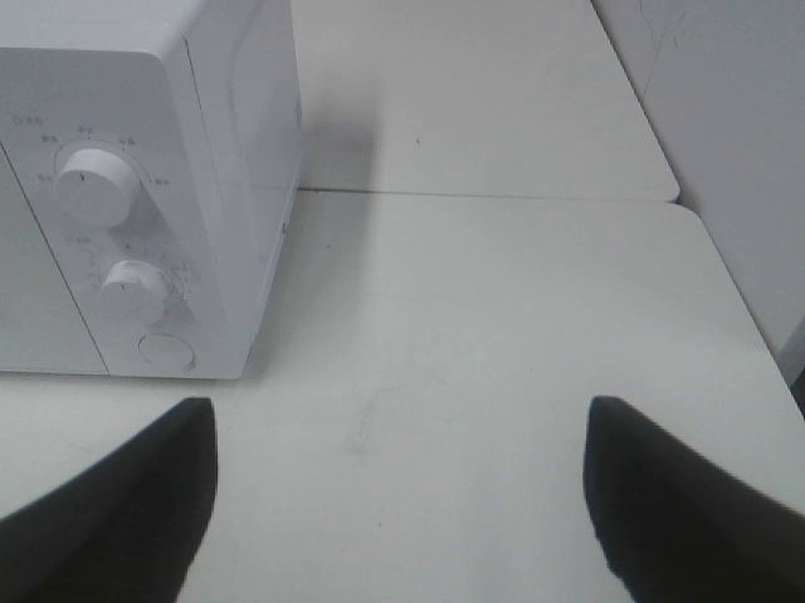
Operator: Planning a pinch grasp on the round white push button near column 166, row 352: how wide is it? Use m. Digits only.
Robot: 0.035
